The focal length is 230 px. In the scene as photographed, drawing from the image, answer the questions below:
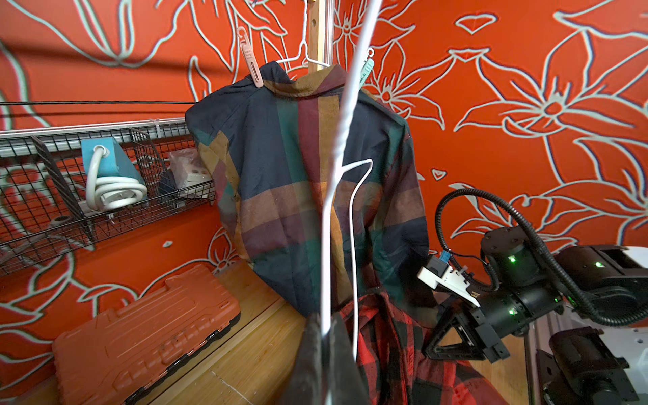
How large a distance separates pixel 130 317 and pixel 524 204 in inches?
37.63

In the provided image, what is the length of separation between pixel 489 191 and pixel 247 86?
66.5 cm

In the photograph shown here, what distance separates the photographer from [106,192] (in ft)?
0.920

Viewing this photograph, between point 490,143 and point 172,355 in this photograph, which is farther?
point 490,143

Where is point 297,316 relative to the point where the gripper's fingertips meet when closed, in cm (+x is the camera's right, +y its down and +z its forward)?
(-7.2, 21.8, 44.3)

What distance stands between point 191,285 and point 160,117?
1.155ft

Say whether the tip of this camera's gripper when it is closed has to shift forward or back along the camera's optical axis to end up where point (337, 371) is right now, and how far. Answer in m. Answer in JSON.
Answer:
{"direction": "back", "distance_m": 0.031}

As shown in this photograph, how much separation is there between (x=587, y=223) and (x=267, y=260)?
0.747 m

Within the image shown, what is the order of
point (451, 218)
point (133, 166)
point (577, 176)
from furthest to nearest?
point (451, 218) > point (577, 176) > point (133, 166)

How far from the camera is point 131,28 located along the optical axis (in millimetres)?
393

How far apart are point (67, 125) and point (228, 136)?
0.258 m

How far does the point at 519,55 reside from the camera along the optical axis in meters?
0.529

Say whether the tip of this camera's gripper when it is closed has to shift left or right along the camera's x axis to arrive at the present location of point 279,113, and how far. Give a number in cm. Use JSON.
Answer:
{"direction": "left", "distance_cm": 8.1}

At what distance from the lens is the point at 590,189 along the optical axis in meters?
0.523

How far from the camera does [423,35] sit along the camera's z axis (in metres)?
0.631

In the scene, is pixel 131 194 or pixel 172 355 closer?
pixel 131 194

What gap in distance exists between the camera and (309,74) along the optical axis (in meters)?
0.350

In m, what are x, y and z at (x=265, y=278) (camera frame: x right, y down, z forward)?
(-0.118, 0.147, 0.430)

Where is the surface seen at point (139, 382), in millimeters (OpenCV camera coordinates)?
(-308, 285, 370)

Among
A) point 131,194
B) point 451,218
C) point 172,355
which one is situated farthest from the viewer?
point 451,218

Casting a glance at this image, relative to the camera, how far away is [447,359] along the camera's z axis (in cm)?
35.5

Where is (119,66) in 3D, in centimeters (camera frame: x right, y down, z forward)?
(-36.2, -21.0, 39.4)

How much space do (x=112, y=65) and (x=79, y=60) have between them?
40mm

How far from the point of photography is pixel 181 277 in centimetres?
55.3

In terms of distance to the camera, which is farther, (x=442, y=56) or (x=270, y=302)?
(x=442, y=56)

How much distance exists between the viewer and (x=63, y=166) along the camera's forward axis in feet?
1.196

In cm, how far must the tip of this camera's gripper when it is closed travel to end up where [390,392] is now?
30.6
